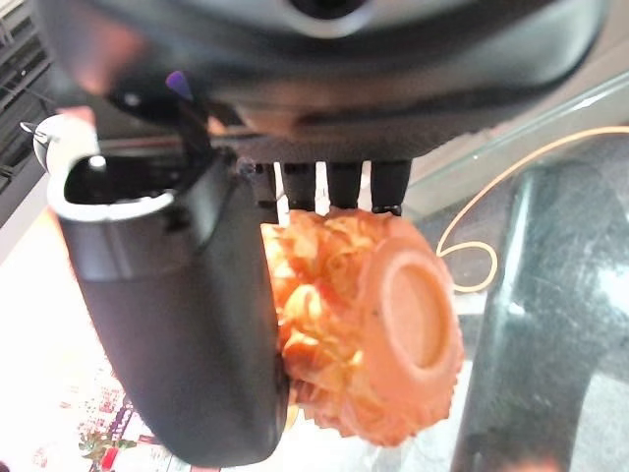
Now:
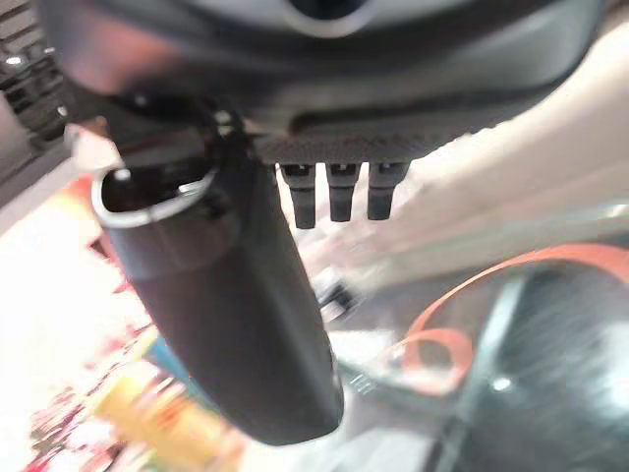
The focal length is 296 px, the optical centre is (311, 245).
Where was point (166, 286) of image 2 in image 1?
on the gripper
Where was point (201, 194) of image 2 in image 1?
moved
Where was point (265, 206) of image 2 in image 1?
on the gripper
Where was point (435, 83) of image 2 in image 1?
on the gripper
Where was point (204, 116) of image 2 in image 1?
on the gripper
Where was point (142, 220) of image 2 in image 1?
moved
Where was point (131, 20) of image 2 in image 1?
on the gripper
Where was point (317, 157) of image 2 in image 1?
on the gripper
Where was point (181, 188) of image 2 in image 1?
moved
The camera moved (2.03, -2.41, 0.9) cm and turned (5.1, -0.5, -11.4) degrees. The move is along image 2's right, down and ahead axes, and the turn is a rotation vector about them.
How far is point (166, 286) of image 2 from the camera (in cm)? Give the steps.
Match in image 1: it moves with the camera, so can't triangulate
Depth ≈ 6.3 cm
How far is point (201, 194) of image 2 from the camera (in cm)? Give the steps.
Match in image 1: it moved, so can't triangulate
Depth ≈ 5.4 cm
